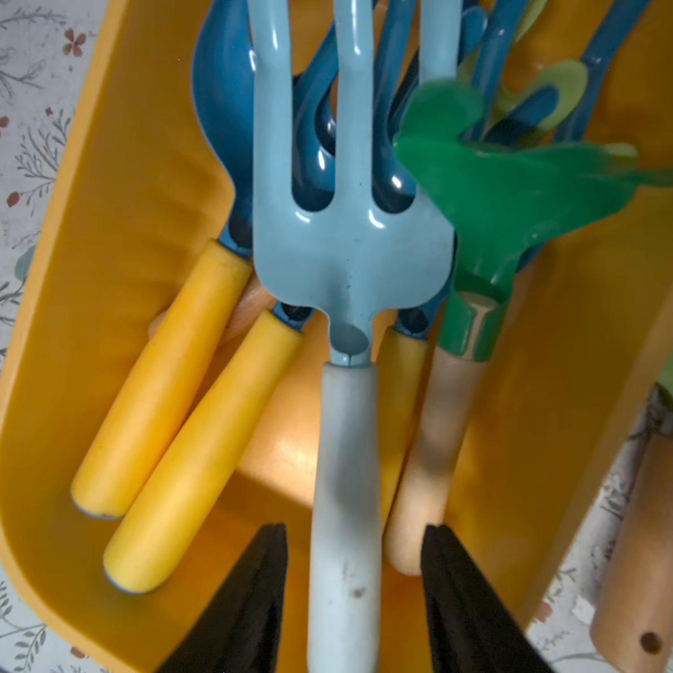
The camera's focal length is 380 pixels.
Q1. Looking down the gripper's axis, how far ahead of the tips is the pale blue-white handle at (346, 524)?
A1. 0.02 m

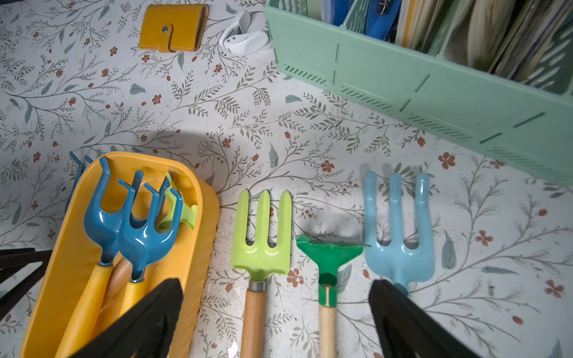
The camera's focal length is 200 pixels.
Q2. Looking down the gripper's axis, how far ahead of the tips is the wooden handle at (255, 301)?
A2. 0.07 m

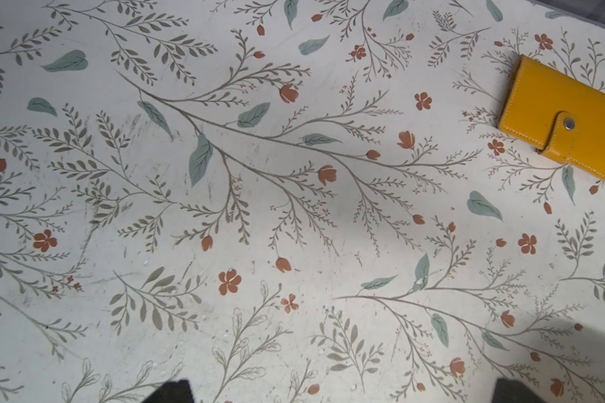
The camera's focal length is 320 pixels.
Q3. Looking down the gripper's axis, how far ahead of the tips is the yellow wallet at (565, 117)?
A3. 0.22 m

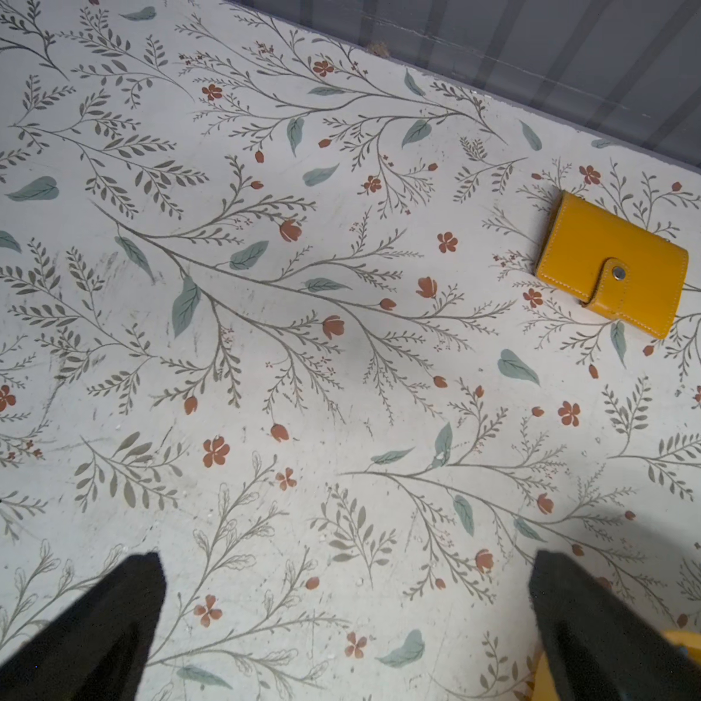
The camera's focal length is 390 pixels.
Q4. Looking down the gripper's axis, how far ahead of the tips is the yellow wallet at (605, 259)?
A4. 0.22 m

